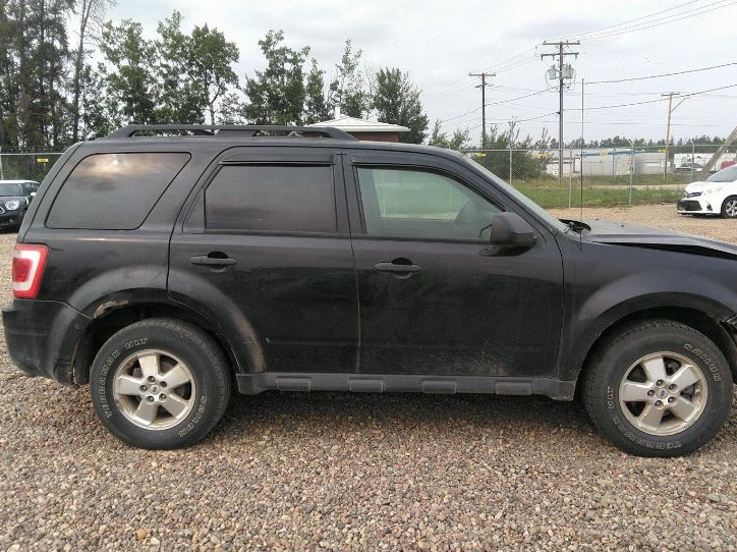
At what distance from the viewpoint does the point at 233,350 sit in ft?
11.1

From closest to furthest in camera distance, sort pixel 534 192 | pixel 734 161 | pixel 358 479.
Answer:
1. pixel 358 479
2. pixel 534 192
3. pixel 734 161

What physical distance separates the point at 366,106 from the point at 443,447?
125ft

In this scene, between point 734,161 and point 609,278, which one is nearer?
point 609,278

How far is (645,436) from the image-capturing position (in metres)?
3.25

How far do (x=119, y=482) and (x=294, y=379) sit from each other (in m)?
1.08

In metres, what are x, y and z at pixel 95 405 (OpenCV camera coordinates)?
(-1.63, 0.78, 3.47)

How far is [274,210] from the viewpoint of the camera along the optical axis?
341 centimetres

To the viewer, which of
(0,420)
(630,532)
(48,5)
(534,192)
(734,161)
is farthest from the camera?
(48,5)

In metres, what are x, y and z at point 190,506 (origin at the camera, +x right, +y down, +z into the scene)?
(-0.90, 1.16, 2.91)

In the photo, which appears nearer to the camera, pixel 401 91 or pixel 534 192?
pixel 534 192

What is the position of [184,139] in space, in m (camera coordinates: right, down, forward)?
(-1.13, -0.84, 3.54)

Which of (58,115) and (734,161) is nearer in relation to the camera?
(734,161)

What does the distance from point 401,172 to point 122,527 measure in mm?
2394

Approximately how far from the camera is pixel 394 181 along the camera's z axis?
3.50 metres

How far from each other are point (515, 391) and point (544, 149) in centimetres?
1968

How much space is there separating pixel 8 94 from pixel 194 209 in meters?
39.3

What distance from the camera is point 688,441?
3221 mm

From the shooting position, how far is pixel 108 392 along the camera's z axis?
3439 mm

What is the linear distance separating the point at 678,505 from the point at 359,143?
2.64m

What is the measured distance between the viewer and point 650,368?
3.19 meters

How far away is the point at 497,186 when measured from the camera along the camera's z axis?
11.2 ft

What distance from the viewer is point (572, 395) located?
3316 millimetres
